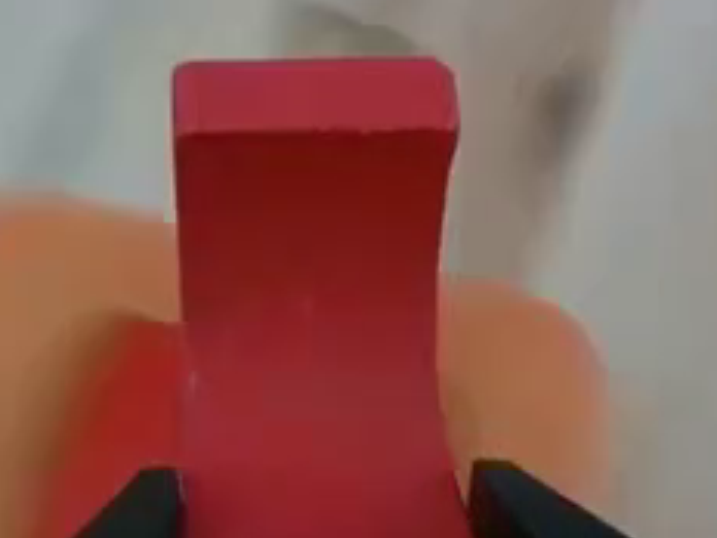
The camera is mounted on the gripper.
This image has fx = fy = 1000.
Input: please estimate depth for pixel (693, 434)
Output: Approximately 25.1 cm
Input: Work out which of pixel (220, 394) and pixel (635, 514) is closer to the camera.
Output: Pixel (220, 394)
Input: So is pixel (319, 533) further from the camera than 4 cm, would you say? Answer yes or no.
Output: Yes
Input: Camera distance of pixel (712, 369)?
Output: Approximately 25.4 cm
